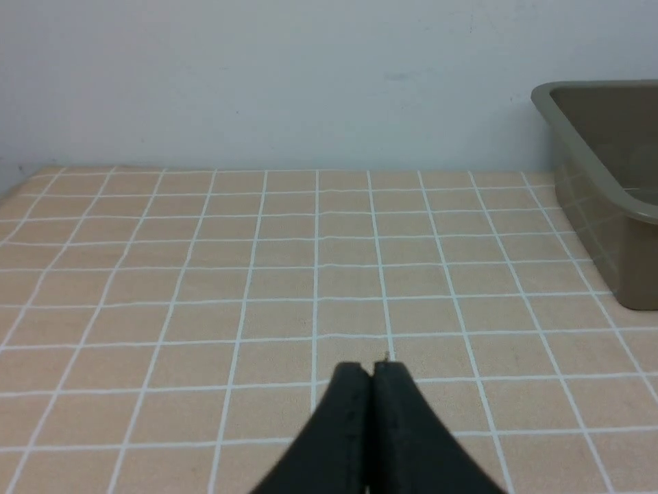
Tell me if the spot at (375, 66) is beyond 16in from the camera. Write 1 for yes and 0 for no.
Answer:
1
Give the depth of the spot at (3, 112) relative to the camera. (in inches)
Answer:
22.8in
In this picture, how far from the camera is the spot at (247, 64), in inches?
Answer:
21.2in
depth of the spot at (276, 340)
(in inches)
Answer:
14.9in
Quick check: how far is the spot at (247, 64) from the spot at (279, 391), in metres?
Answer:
0.311m
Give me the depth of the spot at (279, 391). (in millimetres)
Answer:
344mm
